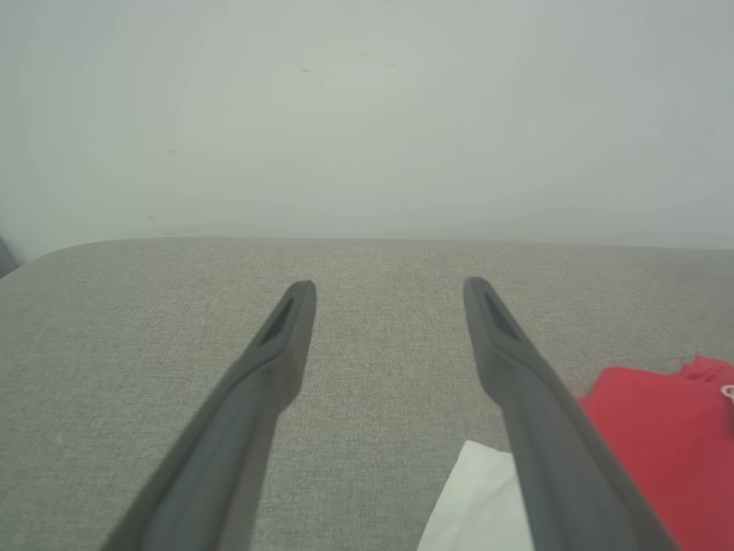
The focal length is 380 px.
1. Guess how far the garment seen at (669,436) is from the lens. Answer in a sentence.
The distance from the camera to the garment seen at (669,436) is 18.3 cm.
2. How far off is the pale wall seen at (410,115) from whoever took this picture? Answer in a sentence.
The scene depth at the pale wall seen at (410,115) is 52.4 cm.
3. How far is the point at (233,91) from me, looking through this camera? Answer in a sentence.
From the lens, the point at (233,91) is about 51.9 cm away.
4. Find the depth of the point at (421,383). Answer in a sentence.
The estimated depth of the point at (421,383) from the camera is 25.5 cm.
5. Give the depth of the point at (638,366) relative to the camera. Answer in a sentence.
Along the camera's viewing axis, the point at (638,366) is 26.2 cm out.
